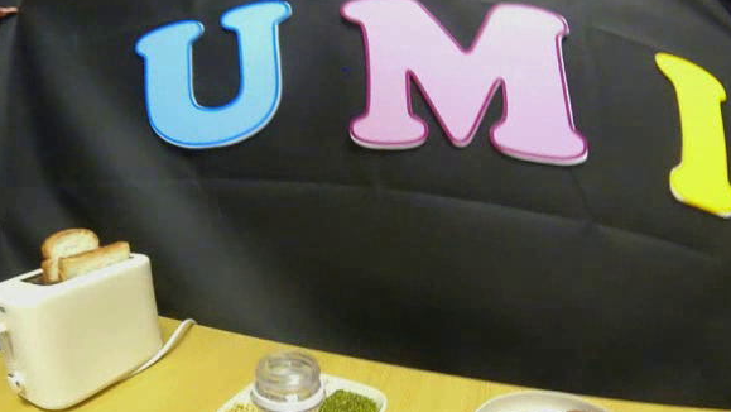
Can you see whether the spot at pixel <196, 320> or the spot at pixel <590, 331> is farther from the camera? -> spot at pixel <196, 320>
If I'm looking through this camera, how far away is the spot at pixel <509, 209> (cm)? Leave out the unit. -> 56.9
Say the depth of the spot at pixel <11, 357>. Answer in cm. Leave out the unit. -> 31.4
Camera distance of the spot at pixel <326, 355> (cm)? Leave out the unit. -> 52.2
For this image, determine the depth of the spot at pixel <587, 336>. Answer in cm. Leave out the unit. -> 54.3
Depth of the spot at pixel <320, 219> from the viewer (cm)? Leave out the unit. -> 63.0
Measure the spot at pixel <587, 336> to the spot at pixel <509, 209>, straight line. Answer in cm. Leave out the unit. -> 24.9
